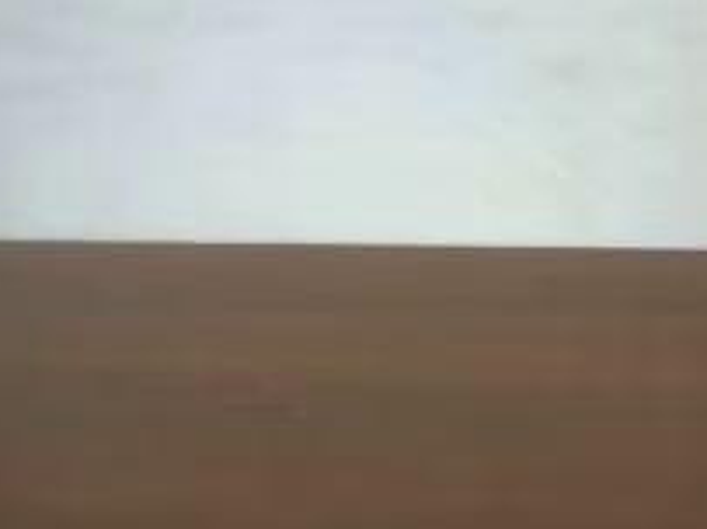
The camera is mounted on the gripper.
Estimate how far from the lens the spot at 572,255 is. [meters] Roughly is fine.
Answer:
0.61 m
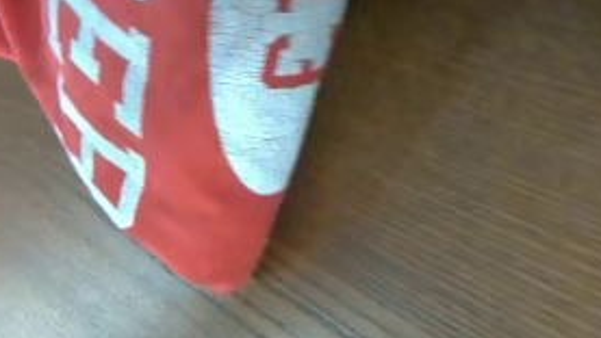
Estimate how far from the lens the spot at 170,154 is. [meters] Roughly is fine.
Answer:
0.21 m
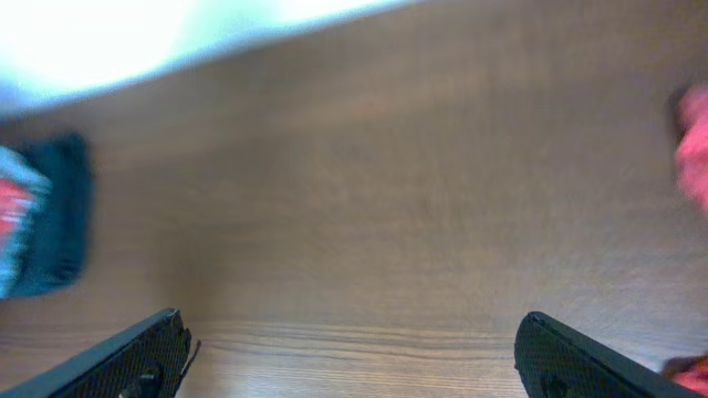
Estimate how far from the lens the spot at 364,82 is. [meters] Roughly is fine.
Answer:
0.43 m
